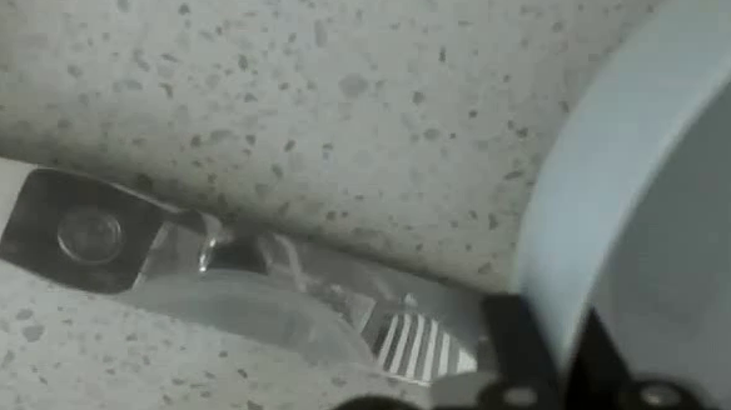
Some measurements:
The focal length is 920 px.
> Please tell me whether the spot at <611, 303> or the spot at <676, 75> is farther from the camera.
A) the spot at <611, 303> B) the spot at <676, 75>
A
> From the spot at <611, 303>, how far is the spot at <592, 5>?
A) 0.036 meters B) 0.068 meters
B
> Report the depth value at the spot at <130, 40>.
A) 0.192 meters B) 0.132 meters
A
